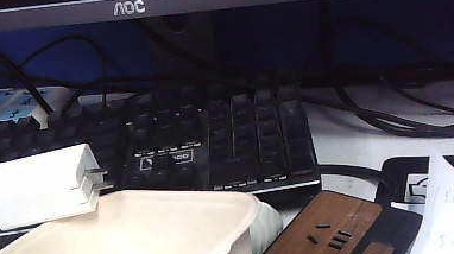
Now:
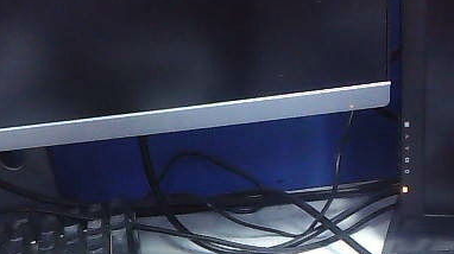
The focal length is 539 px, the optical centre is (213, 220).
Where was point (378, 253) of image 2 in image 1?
out of view
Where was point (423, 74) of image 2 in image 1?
out of view
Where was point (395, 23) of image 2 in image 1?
out of view
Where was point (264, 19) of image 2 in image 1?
out of view
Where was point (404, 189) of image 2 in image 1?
out of view
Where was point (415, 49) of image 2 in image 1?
out of view
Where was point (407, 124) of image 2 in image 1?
out of view
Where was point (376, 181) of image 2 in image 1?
out of view
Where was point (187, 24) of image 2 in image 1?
out of view
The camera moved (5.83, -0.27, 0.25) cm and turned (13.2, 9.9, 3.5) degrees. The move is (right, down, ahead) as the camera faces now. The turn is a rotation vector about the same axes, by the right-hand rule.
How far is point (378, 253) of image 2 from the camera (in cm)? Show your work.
In image 1: out of view, so can't triangulate
Depth by eye: about 45.4 cm
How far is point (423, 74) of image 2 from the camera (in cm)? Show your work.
In image 1: out of view, so can't triangulate
Depth by eye: about 36.0 cm
